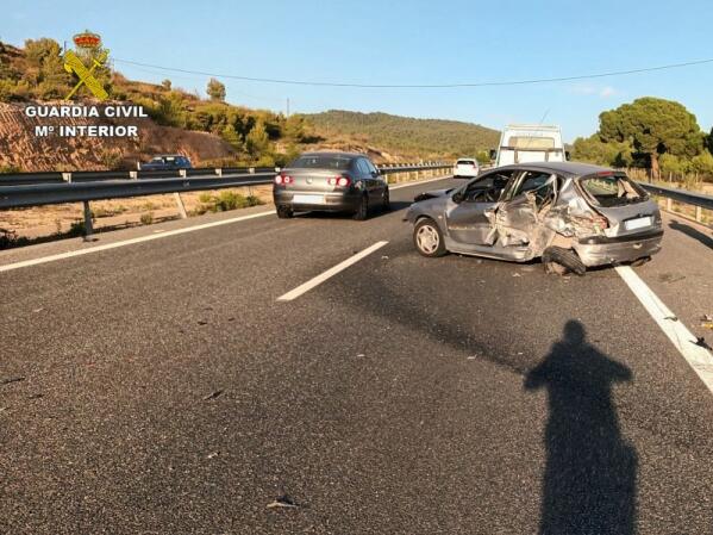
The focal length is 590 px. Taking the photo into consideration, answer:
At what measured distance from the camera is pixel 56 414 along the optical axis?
327 centimetres

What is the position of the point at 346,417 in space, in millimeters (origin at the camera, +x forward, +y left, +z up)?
(3285, 53, -830)

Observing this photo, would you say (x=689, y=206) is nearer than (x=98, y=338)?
No

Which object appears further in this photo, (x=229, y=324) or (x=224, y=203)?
(x=224, y=203)

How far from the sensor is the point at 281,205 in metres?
12.8

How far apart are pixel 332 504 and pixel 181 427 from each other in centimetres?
108

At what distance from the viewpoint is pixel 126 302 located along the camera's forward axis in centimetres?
569

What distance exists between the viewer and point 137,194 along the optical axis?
11895 mm

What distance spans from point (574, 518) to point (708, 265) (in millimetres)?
7293

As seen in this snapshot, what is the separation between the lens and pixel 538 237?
748cm

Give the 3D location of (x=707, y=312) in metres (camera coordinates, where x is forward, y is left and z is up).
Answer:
(5.71, -3.38, -0.44)

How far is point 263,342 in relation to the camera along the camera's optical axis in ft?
15.0

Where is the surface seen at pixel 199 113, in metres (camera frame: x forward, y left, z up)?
(53.45, 14.14, 13.82)

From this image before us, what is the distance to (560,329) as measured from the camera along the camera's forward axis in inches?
201

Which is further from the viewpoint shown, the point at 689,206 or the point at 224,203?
the point at 689,206

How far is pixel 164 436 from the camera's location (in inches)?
119

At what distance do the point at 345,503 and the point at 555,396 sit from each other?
1725 mm

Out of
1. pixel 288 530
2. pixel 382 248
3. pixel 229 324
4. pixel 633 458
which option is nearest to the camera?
pixel 288 530

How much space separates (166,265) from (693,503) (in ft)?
21.1

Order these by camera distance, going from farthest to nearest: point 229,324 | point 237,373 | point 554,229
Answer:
point 554,229, point 229,324, point 237,373

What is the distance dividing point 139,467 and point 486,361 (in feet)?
8.08

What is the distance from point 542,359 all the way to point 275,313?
2351mm

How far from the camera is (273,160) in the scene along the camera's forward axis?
42.5 m
